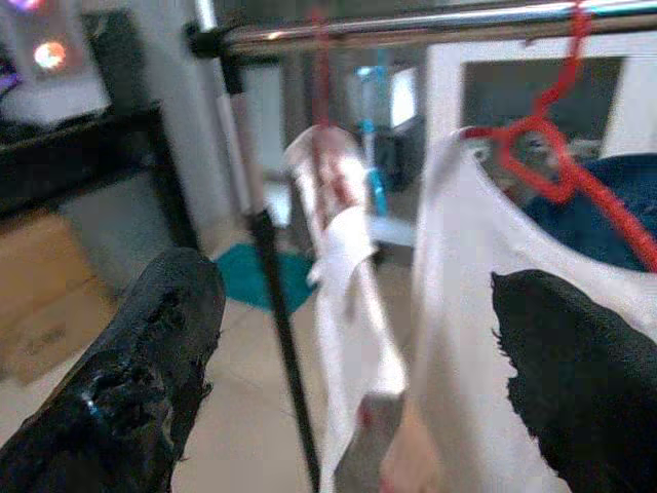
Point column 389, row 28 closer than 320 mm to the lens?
yes
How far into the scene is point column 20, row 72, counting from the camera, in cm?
113.1 cm
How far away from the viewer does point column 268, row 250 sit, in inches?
19.9 in
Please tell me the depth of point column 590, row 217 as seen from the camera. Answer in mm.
274 mm
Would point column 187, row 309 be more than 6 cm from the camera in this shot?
yes
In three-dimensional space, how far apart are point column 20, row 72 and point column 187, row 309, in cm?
141.7 cm
